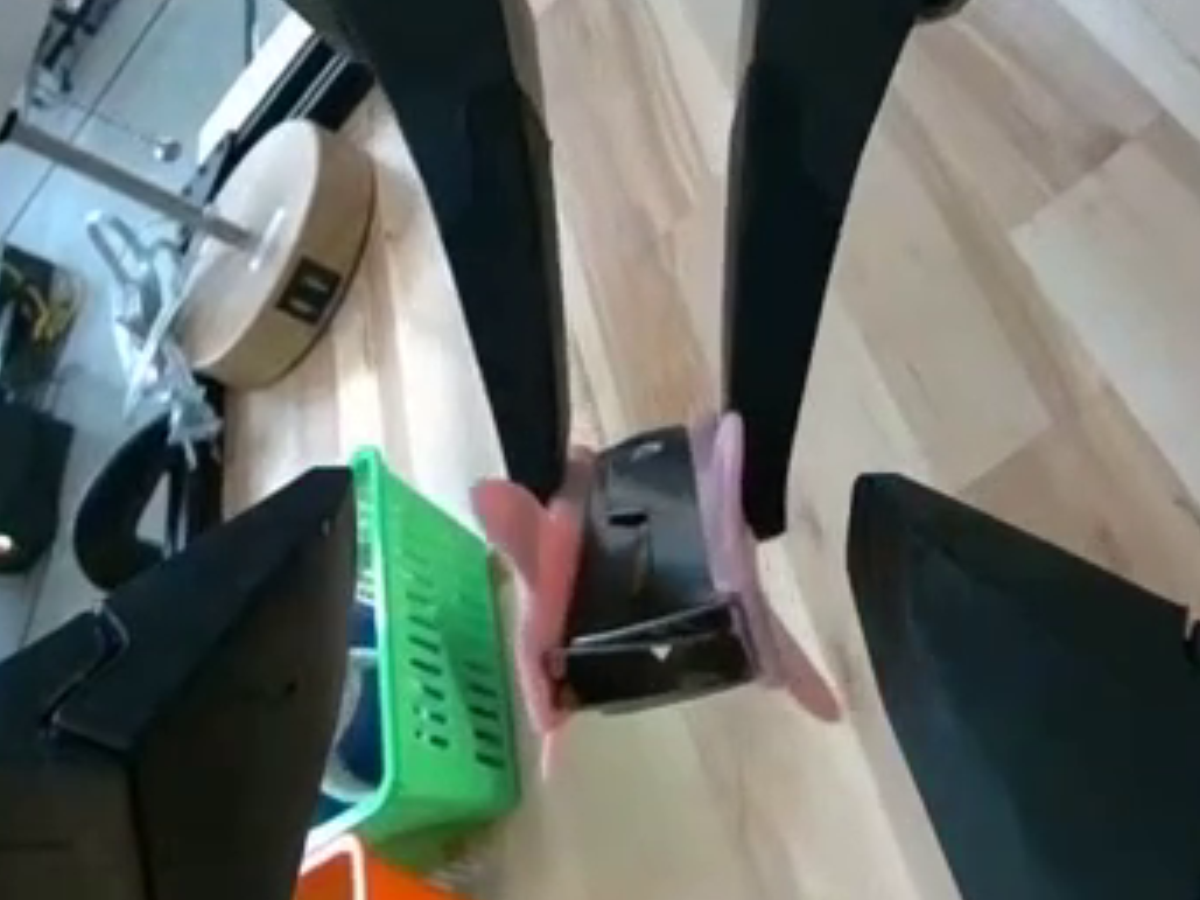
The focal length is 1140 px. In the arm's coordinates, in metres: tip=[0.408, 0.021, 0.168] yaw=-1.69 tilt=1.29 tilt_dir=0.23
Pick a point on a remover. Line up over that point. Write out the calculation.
Remover: at (641, 572)
Going straight down, the gripper lands at: (627, 542)
Offset right in the picture ≈ 0.001 m
Offset up in the picture ≈ -0.004 m
Picture right, in the arm's axes = (cos(yaw), sin(yaw)) = (cos(-1.69), sin(-1.69)) = (-0.119, -0.993)
Picture up, in the arm's axes = (-sin(yaw), cos(yaw)) = (0.993, -0.119)
Move = offset right × picture right + offset up × picture up = 0.001 × (-0.119, -0.993) + (-0.004) × (0.993, -0.119) = (-0.004, -0.001) m
Target = tip + move = (0.408, 0.021) + (-0.004, -0.001) = (0.404, 0.020) m
Distance to move = √((-0.004)² + (-0.001)²) = 0.004 m
Lined up already (within 0.02 m)? 0.004 < 0.02, so yes
